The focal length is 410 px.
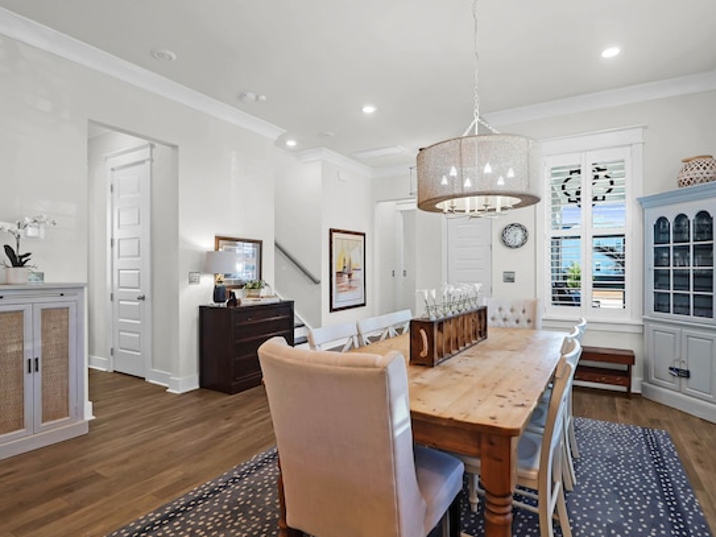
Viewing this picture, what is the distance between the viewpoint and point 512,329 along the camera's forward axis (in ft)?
11.4

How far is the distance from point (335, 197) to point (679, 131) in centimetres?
428

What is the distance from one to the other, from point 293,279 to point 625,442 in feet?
15.5

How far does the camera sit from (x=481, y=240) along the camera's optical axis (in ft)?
18.2

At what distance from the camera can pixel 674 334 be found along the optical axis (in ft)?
11.9

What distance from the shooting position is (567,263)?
447 cm

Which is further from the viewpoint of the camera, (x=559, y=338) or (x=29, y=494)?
(x=559, y=338)

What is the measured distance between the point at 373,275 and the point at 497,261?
2758 millimetres

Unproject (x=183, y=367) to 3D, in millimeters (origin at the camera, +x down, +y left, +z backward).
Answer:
(1012, 1778, -4179)

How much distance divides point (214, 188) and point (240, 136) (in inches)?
29.1

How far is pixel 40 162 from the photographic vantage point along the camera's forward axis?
123 inches

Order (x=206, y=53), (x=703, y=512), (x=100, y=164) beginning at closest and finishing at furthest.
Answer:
(x=703, y=512)
(x=206, y=53)
(x=100, y=164)

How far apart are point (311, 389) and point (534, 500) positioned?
173 cm

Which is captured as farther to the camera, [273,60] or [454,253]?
[454,253]

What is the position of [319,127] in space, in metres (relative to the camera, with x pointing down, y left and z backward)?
(-1.78, 0.48, -5.15)

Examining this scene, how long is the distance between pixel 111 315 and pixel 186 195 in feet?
6.28

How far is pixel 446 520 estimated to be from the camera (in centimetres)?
177

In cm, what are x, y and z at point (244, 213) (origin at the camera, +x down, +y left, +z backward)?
(-65, 134, -483)

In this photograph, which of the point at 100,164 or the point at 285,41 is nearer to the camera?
the point at 285,41

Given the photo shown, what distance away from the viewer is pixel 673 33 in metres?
3.09

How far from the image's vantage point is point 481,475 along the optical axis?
144 centimetres

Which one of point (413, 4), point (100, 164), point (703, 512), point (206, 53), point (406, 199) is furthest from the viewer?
point (406, 199)

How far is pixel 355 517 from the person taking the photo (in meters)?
1.32
